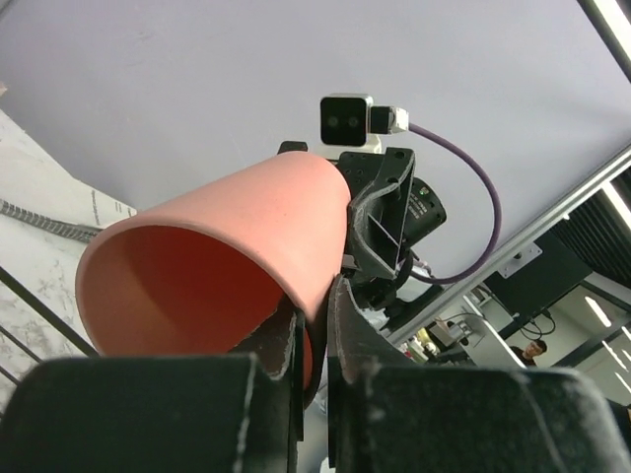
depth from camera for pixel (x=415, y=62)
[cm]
73.6 cm
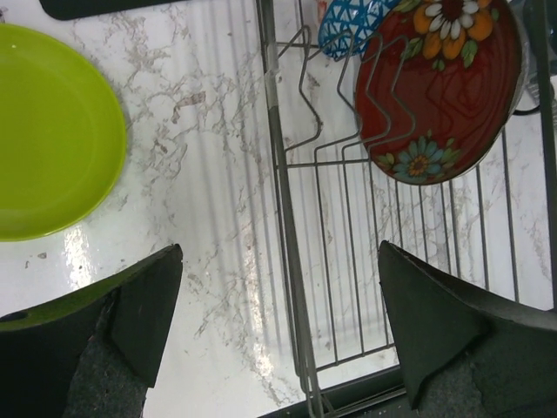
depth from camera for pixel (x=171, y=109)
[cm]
29.0 cm
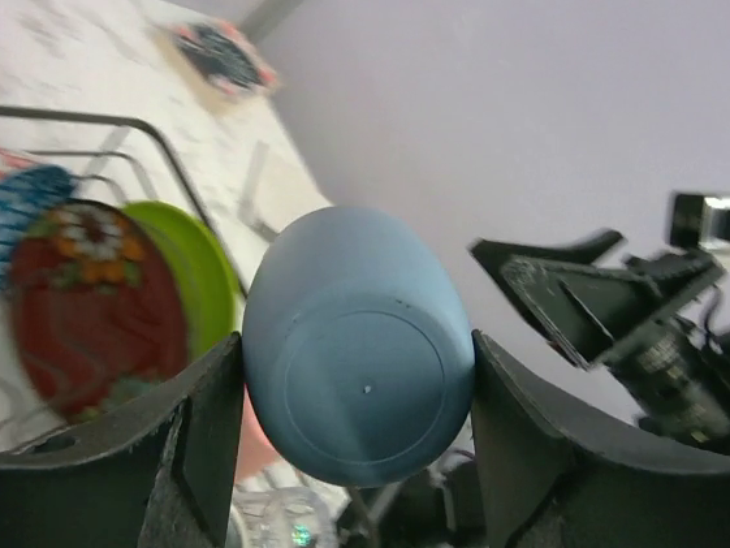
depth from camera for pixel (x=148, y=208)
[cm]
37.6 cm
